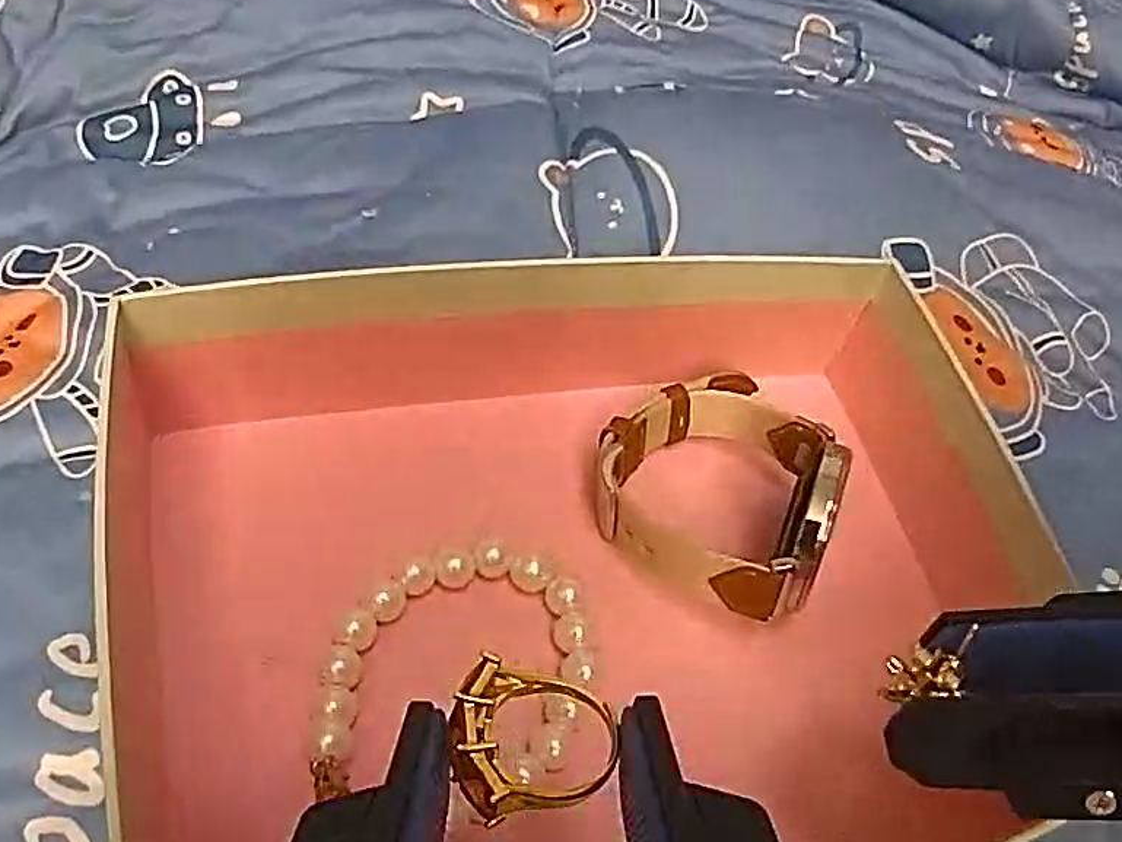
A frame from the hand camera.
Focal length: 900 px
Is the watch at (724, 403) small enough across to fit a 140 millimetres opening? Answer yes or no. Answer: Yes
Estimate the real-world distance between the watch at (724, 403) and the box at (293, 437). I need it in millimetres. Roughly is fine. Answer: 109
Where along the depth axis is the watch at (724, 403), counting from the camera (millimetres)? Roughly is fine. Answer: 227
